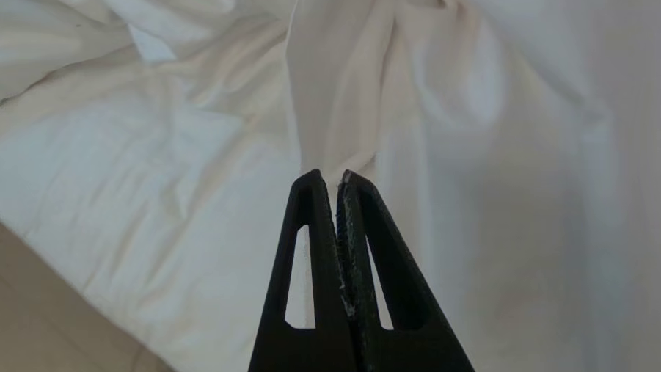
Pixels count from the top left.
Tell which is farther away: the surface at (92,318) or the duvet at (344,71). surface at (92,318)
How far away does the surface at (337,6) sit from the point where this was shot? (Unit: m) Number only. 0.191
What is the range offset of the surface at (152,363) behind the surface at (100,166)? (Unit: m) Number only. 0.560
